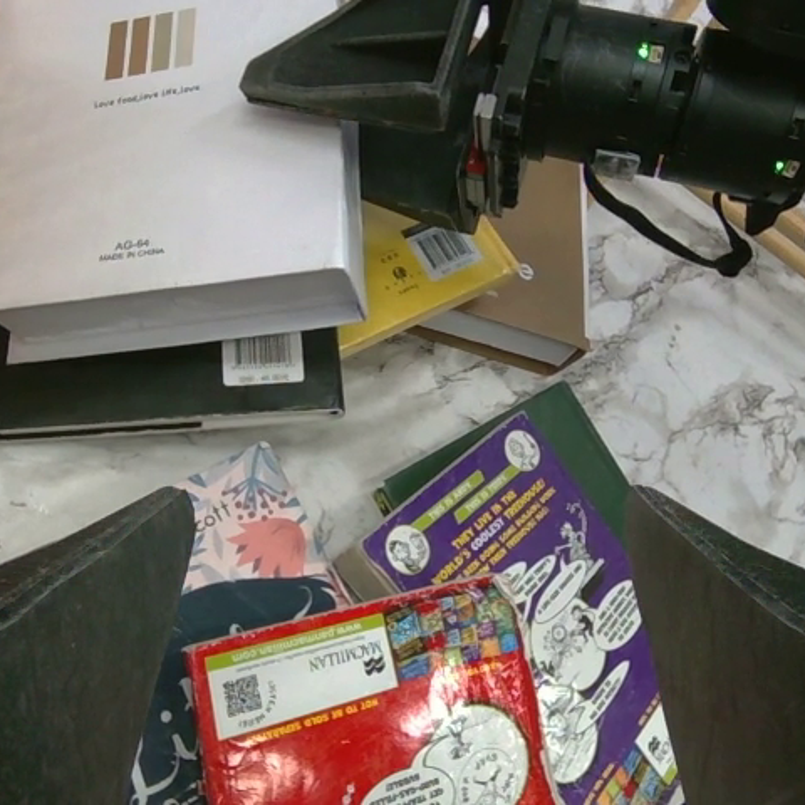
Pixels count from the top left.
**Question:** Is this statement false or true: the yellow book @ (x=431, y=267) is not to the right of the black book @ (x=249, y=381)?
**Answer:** false

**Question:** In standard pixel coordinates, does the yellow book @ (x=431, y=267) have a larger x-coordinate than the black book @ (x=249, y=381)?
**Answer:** yes

